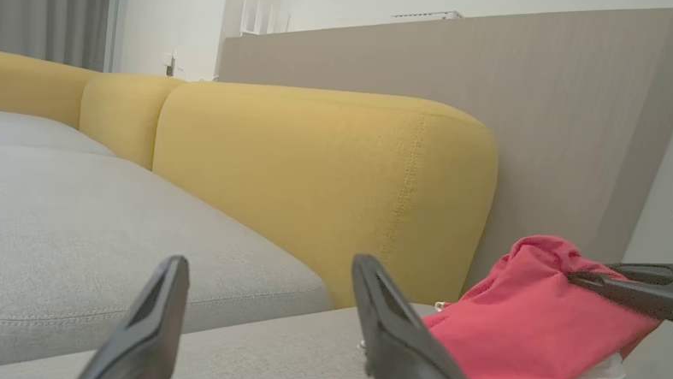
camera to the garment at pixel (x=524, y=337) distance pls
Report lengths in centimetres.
about 35.4 centimetres
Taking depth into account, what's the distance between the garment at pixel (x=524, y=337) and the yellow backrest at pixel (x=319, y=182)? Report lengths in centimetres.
about 53.4 centimetres
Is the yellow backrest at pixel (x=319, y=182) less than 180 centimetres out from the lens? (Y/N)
Y
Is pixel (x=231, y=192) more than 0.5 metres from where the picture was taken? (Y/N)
Y
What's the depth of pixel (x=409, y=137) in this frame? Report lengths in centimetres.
about 74.0 centimetres
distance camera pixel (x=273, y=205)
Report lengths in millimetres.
about 930 millimetres
